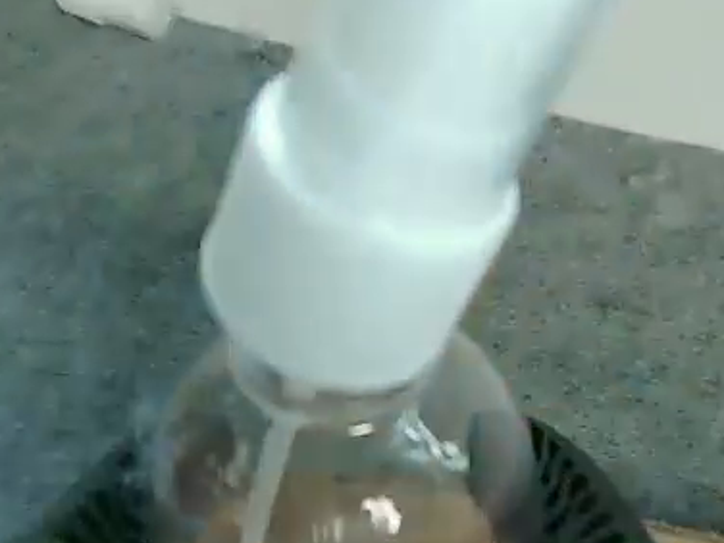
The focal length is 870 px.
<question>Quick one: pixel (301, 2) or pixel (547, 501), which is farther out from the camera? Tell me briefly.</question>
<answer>The more distant is pixel (301, 2).</answer>
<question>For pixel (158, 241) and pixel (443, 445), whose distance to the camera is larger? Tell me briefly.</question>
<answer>Pixel (158, 241), I'd say.</answer>
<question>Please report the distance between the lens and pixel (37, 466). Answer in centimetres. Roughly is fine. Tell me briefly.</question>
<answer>The camera is 22 cm from pixel (37, 466).</answer>
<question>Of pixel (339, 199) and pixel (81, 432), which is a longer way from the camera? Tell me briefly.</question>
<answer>Pixel (81, 432) lies farther out.</answer>
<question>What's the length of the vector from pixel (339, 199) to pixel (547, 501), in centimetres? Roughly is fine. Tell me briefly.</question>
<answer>approx 5 cm</answer>
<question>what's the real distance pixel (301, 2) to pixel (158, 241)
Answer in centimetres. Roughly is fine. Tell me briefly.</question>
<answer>Roughly 10 cm.</answer>
